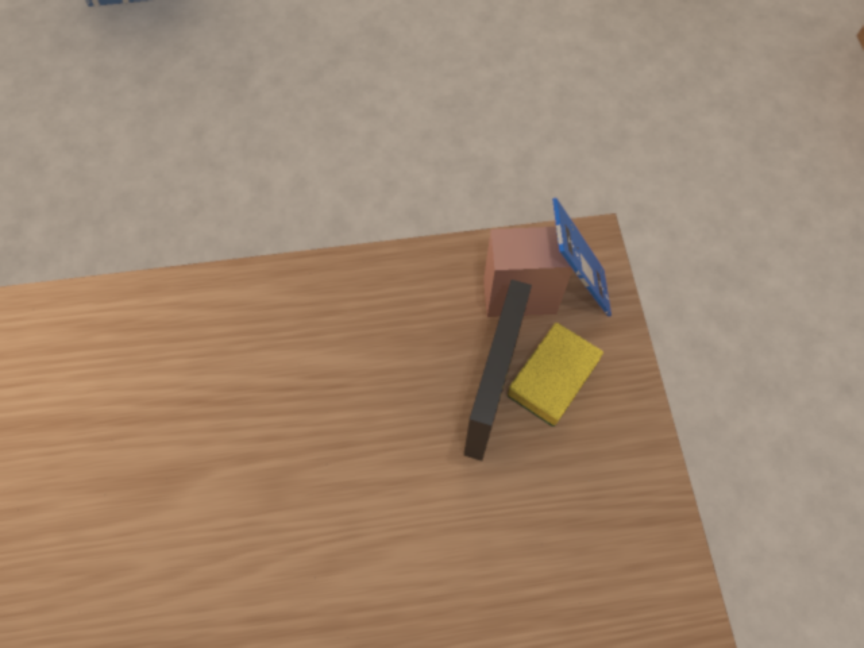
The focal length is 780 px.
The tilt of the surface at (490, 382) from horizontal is 0°.
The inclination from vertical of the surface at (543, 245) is 90°.
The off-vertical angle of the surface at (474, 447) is 0°.
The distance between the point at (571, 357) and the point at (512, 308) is 137 mm.
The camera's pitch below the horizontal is 66°.
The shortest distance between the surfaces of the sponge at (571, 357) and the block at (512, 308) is 7 mm.
